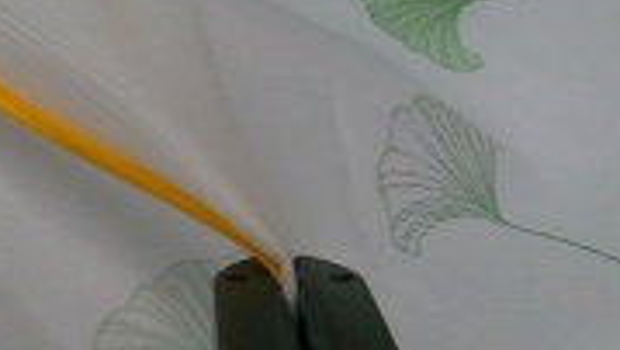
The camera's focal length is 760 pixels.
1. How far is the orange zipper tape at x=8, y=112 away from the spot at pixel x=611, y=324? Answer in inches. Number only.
5.9
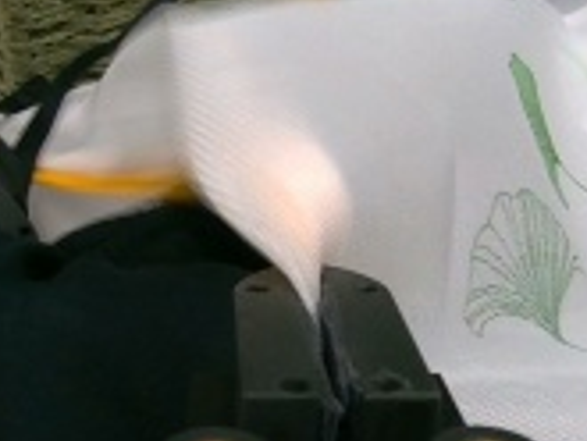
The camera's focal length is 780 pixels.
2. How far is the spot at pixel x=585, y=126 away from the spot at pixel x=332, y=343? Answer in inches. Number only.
10.5
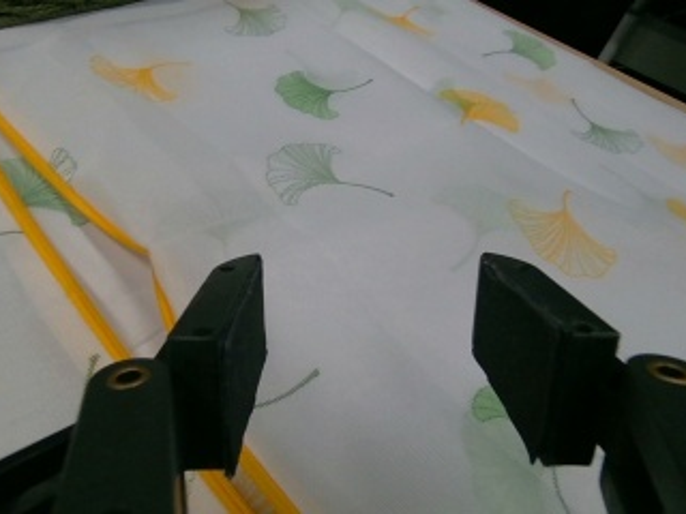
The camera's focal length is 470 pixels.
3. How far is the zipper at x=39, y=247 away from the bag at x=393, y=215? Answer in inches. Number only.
6.2
